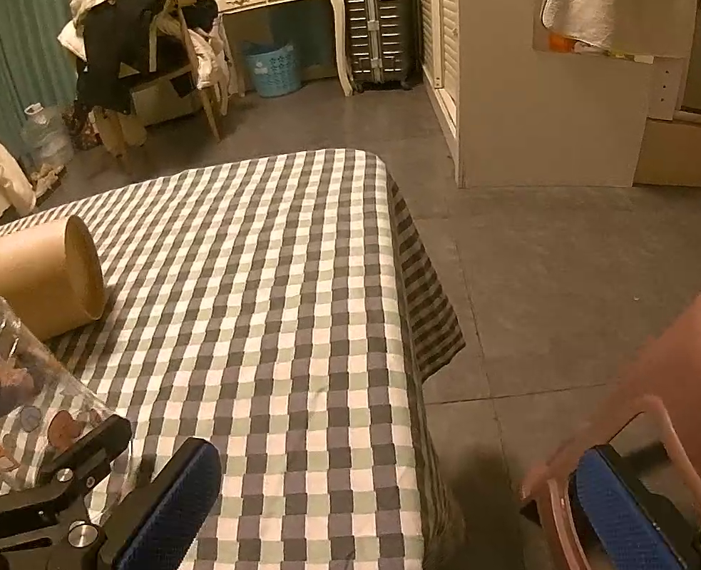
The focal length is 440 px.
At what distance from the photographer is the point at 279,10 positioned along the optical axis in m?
2.204

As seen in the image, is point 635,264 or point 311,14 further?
point 311,14

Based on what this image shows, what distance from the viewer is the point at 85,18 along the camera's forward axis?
123.1 cm

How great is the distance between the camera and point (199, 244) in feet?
1.046

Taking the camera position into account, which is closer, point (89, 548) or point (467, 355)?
point (89, 548)

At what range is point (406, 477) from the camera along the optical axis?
165mm

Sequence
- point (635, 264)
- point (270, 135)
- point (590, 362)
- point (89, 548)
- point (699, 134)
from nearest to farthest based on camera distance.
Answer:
1. point (89, 548)
2. point (590, 362)
3. point (635, 264)
4. point (699, 134)
5. point (270, 135)

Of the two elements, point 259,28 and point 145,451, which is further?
point 259,28

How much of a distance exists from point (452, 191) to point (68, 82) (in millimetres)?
3011

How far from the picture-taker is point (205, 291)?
0.275m

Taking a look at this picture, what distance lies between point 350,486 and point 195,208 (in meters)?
0.279

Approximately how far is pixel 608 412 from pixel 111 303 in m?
0.460

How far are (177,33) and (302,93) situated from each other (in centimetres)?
93.9

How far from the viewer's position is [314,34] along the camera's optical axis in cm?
229.0

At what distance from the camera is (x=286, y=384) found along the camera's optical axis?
0.682 feet

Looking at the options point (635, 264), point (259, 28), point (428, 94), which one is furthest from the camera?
point (259, 28)

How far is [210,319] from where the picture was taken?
254mm

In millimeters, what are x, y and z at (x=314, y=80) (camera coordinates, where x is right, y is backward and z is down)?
(-249, -2516, -1266)

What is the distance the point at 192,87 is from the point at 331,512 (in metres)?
2.490

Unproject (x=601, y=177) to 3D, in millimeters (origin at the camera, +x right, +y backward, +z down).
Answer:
(810, -1246, -368)

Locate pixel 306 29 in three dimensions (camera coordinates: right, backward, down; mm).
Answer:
(-295, -2268, -1498)

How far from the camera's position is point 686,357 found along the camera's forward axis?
260mm

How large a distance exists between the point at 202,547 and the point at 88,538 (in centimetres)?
10.4
